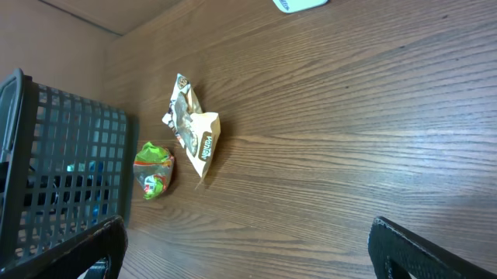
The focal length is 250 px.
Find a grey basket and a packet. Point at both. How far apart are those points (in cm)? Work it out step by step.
Grey basket: at (70, 136), depth ≈ 58.8 cm
Packet: at (154, 160), depth ≈ 58.0 cm
Difference across the image ≈ 20.9 cm
Depth difference = 58.8 - 58.0 = 0.8 cm
Total distance = √(difference across the image² + depth difference²) = √(20.9² + 0.8²) = 20.9 cm
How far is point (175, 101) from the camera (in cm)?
55.7
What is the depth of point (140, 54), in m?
0.79
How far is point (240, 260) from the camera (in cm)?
44.9
